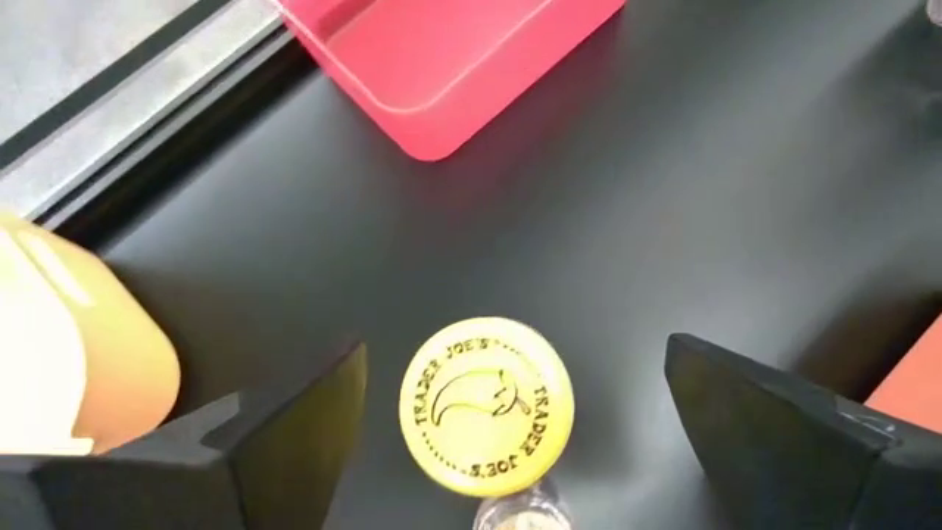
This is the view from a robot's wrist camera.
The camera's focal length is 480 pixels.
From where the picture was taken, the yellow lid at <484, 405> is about 13.0cm away.
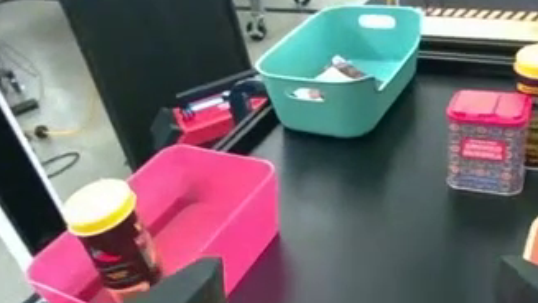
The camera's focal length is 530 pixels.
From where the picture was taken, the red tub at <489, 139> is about 45.7cm away.
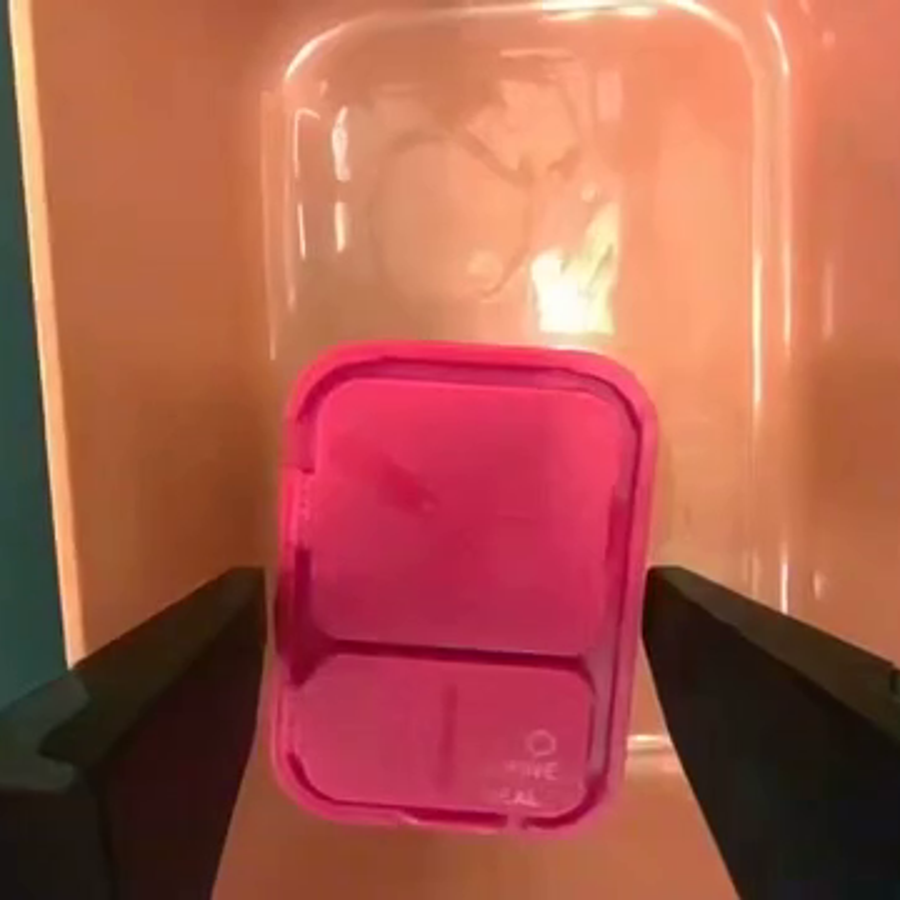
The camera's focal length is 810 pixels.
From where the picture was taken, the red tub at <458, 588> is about 10.2cm away.
